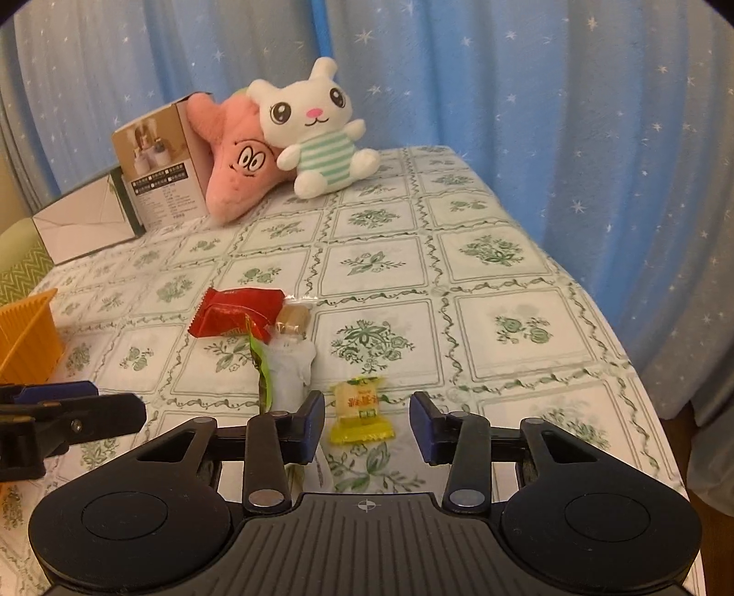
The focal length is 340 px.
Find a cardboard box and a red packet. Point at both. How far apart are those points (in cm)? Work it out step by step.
Cardboard box: at (166, 162), depth: about 39.7 cm
Red packet: at (223, 313), depth: about 23.1 cm
Gap across the image: about 28.7 cm
Depth gap = 39.7 - 23.1 = 16.6 cm
Distance = sqrt(gap across the image^2 + depth gap^2) = sqrt(28.7^2 + 16.6^2) = 33.2 cm
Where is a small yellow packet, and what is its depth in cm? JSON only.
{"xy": [360, 423], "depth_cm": 17.2}
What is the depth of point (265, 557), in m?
0.04
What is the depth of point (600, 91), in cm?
39.3
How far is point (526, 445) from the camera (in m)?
0.07
